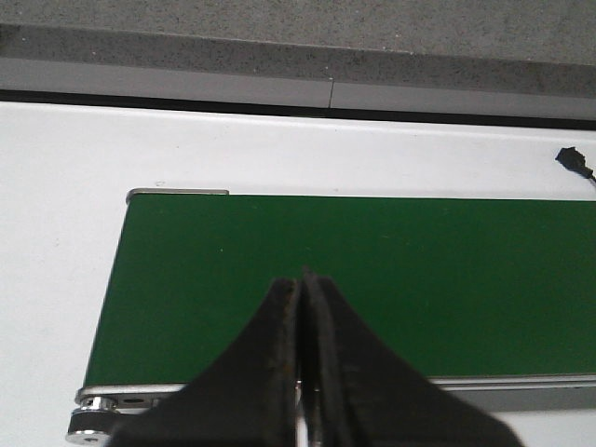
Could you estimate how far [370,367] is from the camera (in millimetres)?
71

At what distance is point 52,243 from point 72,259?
26 mm

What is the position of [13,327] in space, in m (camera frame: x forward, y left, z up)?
(0.353, 0.219, -0.096)

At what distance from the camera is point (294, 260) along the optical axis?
1.102 feet

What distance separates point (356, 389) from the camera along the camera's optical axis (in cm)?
6.4

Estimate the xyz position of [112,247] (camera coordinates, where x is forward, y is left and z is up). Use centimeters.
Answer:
(40.9, 16.6, -4.0)

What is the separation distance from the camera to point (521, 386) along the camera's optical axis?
11.69 inches

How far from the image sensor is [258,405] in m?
0.06

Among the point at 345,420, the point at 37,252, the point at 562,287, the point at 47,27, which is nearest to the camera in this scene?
the point at 345,420

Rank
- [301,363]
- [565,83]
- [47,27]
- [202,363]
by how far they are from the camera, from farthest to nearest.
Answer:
[565,83] > [47,27] > [202,363] > [301,363]

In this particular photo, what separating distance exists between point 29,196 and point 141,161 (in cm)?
10.7

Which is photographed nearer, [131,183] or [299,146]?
[131,183]

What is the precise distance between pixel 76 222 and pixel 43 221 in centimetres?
2.9

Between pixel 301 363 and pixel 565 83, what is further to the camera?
pixel 565 83

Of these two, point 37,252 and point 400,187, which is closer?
point 37,252

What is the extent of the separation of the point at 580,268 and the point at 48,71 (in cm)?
54.7

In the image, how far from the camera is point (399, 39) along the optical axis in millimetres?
498

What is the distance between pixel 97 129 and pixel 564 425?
0.51 meters

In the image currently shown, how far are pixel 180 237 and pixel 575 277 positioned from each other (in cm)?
29.6

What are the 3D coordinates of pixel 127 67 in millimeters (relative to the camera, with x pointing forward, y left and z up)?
(498, 186, 146)

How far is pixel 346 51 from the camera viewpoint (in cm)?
48.0

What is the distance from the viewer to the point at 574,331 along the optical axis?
12.38 inches

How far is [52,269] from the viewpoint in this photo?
1.274ft
